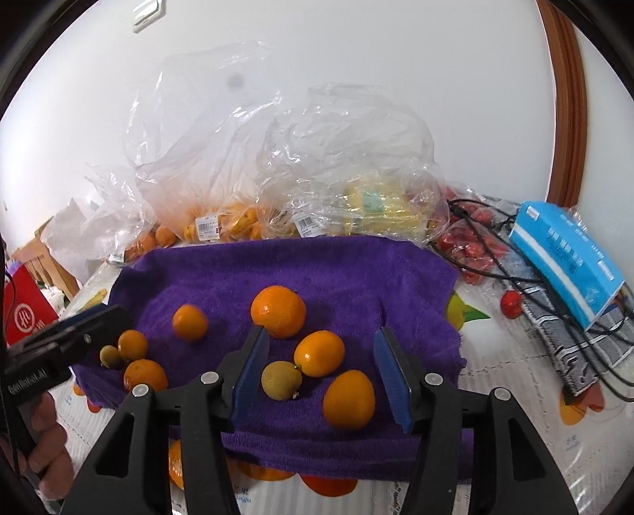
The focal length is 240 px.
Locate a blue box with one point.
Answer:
[567, 261]

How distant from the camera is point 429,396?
68 millimetres

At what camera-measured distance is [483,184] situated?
36.0cm

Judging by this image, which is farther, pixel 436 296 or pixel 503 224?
pixel 503 224

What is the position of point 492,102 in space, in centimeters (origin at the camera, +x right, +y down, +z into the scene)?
(29.3, -28.6, 26.4)

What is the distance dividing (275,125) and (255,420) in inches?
9.94

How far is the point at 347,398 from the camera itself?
12.7 cm

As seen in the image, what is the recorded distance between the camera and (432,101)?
0.29 meters

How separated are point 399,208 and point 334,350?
0.15 metres

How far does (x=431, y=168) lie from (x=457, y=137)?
23.7 cm

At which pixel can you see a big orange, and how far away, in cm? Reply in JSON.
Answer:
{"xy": [278, 311], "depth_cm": 18.0}

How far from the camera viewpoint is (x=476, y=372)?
0.15m

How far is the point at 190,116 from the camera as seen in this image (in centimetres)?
33.4

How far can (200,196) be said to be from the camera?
297mm

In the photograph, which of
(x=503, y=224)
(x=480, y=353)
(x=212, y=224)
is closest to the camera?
(x=480, y=353)

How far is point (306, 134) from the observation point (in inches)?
8.06

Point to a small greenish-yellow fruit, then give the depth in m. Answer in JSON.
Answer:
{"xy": [281, 380], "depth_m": 0.148}

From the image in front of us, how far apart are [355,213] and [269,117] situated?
0.14 m

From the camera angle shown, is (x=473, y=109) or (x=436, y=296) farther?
(x=473, y=109)

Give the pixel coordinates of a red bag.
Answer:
(24,317)

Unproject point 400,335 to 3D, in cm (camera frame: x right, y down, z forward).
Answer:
(6.0, 5.0, 17.3)

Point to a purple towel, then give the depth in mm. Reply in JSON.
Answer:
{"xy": [337, 269], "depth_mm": 260}
